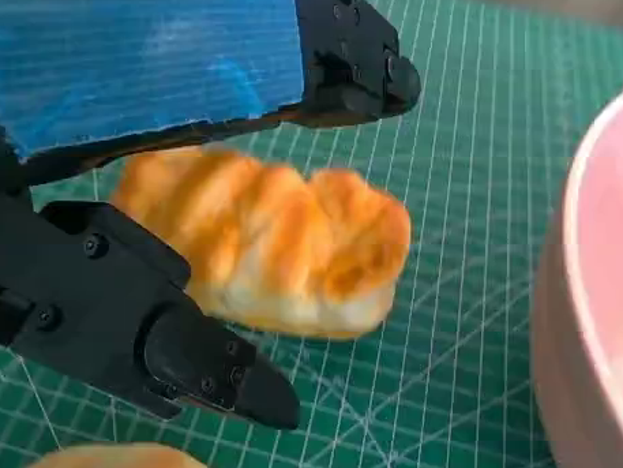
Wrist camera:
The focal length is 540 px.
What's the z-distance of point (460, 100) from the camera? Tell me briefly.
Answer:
Approximately 28 centimetres.
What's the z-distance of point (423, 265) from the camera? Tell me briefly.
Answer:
Approximately 22 centimetres.
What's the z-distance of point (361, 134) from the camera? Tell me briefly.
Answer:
Approximately 26 centimetres.
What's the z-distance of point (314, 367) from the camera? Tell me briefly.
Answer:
Approximately 19 centimetres.
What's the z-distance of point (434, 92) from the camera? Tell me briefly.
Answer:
Approximately 28 centimetres.
